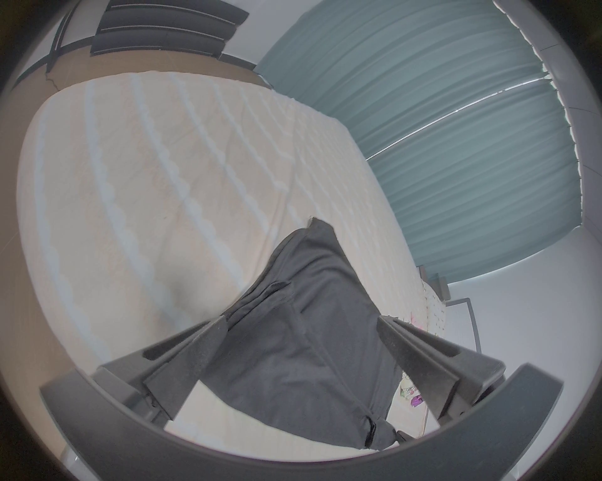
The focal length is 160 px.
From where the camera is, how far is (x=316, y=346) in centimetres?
21.4

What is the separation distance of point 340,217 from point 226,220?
29.7cm

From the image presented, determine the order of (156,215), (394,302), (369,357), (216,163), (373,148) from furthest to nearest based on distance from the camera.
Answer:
(373,148), (394,302), (369,357), (216,163), (156,215)

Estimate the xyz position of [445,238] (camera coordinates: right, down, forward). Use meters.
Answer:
(1.493, -0.023, 1.332)

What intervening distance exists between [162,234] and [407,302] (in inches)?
37.00

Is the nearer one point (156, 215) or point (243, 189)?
point (156, 215)

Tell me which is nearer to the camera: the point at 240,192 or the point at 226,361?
the point at 226,361

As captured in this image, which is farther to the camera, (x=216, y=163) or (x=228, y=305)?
(x=216, y=163)

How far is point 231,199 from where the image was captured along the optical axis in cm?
20.2

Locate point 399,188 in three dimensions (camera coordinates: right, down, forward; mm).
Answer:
(921, -490, 1327)

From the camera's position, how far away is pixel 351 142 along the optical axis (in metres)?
0.94

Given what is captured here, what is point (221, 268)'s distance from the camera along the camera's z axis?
16.6 cm

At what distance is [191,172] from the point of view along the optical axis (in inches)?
6.64

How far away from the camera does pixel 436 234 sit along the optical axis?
53.49 inches

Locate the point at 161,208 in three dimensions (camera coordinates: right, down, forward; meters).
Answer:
(-0.142, -0.034, 0.134)

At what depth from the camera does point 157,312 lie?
0.11 metres

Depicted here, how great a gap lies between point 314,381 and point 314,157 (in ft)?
1.64

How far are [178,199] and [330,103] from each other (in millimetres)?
1687

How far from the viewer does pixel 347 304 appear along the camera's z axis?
302 millimetres

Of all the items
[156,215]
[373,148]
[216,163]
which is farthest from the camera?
[373,148]

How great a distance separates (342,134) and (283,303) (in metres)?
0.99

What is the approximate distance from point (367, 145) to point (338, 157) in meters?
0.96

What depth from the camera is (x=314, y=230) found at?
0.914 feet
